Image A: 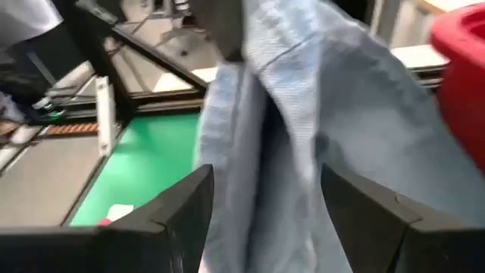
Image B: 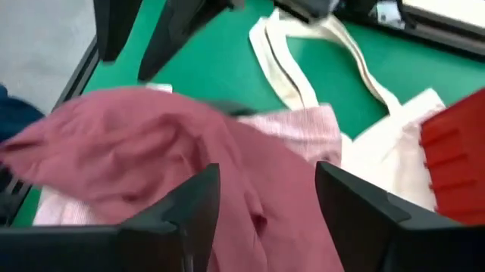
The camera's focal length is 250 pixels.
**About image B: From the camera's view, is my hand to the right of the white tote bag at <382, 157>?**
No.

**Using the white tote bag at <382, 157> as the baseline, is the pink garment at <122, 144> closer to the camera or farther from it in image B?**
Closer.

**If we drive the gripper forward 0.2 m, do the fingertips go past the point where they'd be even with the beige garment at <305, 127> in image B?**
Yes.

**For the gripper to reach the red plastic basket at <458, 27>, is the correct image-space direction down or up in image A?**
Up.

